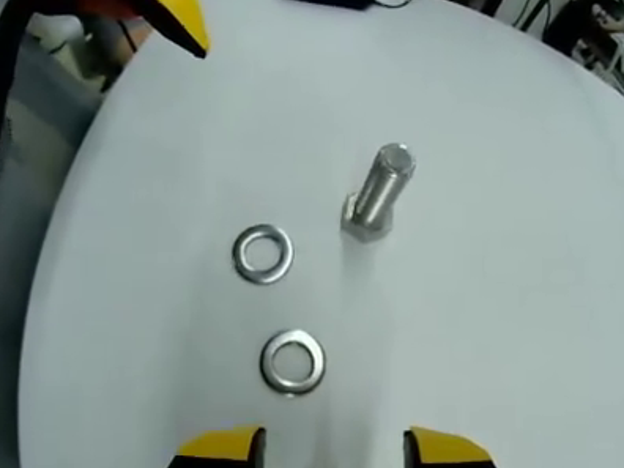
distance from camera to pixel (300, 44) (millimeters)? 279mm
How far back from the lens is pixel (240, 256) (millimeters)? 191mm
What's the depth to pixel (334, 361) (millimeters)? 174mm
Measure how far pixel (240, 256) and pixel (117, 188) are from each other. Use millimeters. 107mm
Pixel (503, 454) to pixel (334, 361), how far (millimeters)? 134mm
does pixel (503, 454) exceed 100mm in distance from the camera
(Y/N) Y
